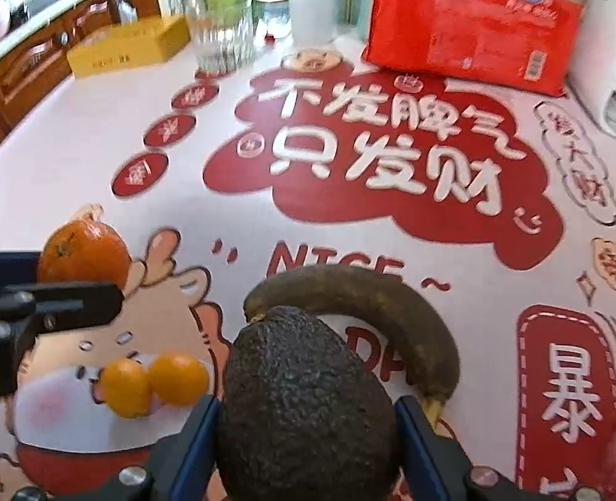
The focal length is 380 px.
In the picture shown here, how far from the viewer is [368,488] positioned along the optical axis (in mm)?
80

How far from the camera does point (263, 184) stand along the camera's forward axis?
11.93 inches

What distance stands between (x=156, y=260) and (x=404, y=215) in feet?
0.620

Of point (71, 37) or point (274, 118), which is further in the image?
point (71, 37)

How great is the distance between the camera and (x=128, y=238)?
0.276 meters

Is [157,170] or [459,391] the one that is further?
[157,170]

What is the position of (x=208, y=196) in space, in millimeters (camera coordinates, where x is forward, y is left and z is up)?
(298, 80, 46)

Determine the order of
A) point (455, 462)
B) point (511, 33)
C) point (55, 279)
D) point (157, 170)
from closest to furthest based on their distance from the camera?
point (455, 462), point (55, 279), point (157, 170), point (511, 33)

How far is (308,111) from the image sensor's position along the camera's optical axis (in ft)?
1.204

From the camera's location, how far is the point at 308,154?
1.065 ft

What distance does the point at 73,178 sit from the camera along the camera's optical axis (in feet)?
1.075

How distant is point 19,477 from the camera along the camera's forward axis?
16.2cm

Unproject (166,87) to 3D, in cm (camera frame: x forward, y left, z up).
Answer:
(42.0, 17.5, 21.0)

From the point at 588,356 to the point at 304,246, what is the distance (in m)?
0.226

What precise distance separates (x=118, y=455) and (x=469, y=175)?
1.132 feet

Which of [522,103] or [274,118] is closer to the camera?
[274,118]

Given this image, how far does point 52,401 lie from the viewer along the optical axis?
0.645 ft

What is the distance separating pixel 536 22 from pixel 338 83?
26.7 cm

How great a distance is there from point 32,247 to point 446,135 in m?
0.407

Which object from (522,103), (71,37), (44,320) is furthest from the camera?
(71,37)

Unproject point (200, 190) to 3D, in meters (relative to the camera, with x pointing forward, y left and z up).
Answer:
(0.302, 0.089, 0.051)

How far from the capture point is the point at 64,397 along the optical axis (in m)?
0.199

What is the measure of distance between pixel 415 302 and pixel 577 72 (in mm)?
489
